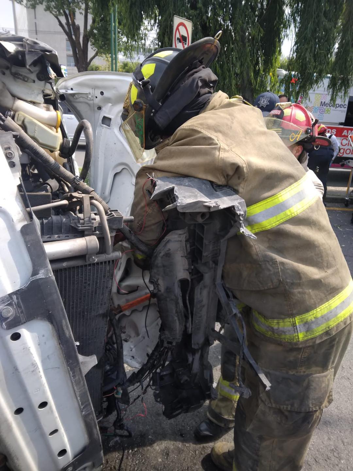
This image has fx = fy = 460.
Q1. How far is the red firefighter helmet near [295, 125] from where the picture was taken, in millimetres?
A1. 2482 mm from the camera.

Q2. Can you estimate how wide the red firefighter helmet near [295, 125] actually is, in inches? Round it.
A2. Just about 9 in.

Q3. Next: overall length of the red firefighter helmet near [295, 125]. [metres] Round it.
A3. 0.39 m, roughly.

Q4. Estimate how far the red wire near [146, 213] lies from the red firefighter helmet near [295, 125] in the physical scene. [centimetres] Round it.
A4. Just about 139 cm.

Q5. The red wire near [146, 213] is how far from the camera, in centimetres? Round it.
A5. It's roughly 142 cm from the lens.

